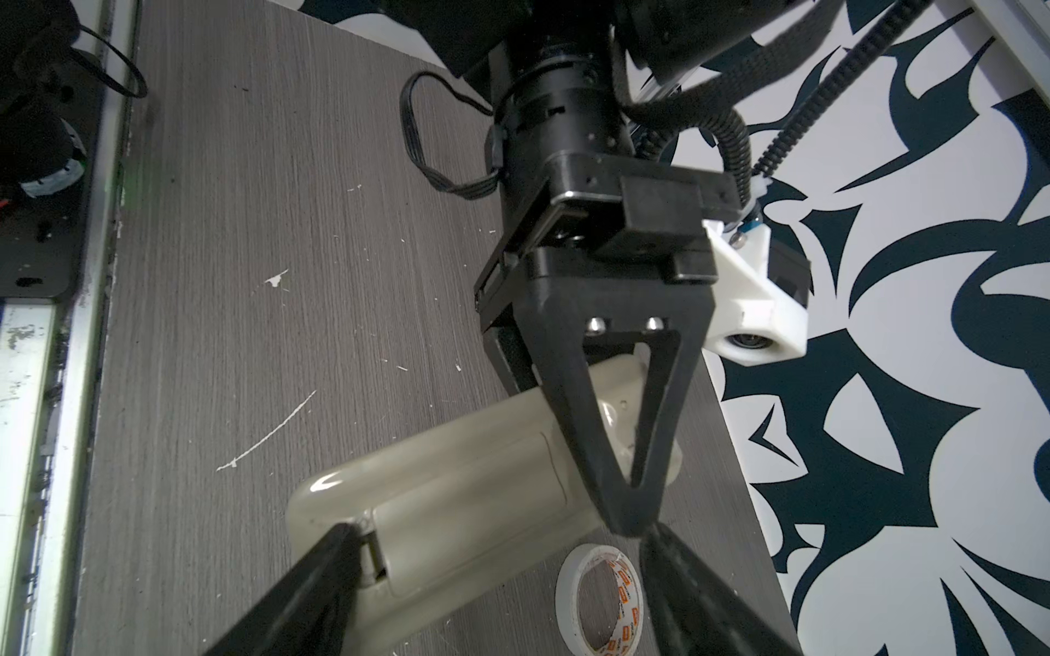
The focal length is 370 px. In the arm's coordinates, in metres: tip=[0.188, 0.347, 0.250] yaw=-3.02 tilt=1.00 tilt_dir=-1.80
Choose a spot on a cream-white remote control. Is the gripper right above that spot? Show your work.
Cream-white remote control: at (340, 499)
Spot straight below the gripper: (474, 540)
Offset right in the picture ≈ -0.037 m
Offset up in the picture ≈ 0.011 m
Picture right, in the arm's axes = (cos(yaw), sin(yaw)) = (cos(-3.02), sin(-3.02)) = (-0.993, -0.121)
Picture up, in the arm's axes = (-sin(yaw), cos(yaw)) = (0.121, -0.993)
Move = offset right × picture right + offset up × picture up = -0.037 × (-0.993, -0.121) + 0.011 × (0.121, -0.993) = (0.038, -0.006) m
Goal = tip + move = (0.188, 0.347) + (0.038, -0.006) = (0.226, 0.341) m
Length of the move = √(0.038² + (-0.006)²) = 0.038 m
Lined up (within 0.02 m)? 0.038 ≥ 0.02, so no
